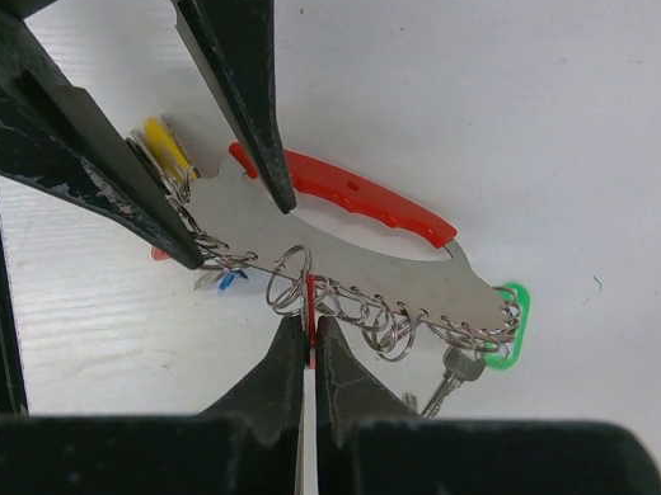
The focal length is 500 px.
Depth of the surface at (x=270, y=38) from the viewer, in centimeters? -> About 10.3 centimeters.
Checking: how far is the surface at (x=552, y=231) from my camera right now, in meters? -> About 0.275 meters.
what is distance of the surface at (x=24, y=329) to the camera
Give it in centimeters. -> About 22.1 centimeters.
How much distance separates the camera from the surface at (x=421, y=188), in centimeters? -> About 25.6 centimeters.
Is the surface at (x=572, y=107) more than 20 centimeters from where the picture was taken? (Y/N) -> Y.
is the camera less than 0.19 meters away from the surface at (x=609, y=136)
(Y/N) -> N.
